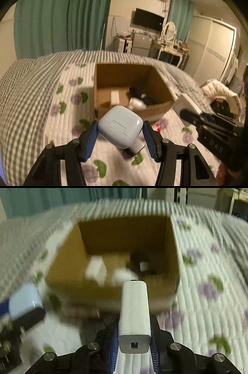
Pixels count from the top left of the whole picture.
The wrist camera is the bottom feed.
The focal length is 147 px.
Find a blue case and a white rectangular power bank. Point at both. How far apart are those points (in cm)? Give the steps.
Blue case: pixel (24, 302), depth ~ 11.9 cm
White rectangular power bank: pixel (134, 310), depth ~ 10.6 cm
Offset across the image ~ 11.3 cm
Depth offset = 11.9 - 10.6 = 1.3 cm
Total distance = sqrt(offset across the image**2 + depth offset**2) = sqrt(11.3**2 + 1.3**2) = 11.4 cm
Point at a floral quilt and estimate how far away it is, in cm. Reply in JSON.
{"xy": [217, 310], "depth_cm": 24.4}
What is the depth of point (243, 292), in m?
0.250
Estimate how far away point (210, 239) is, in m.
0.392
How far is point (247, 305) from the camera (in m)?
0.228
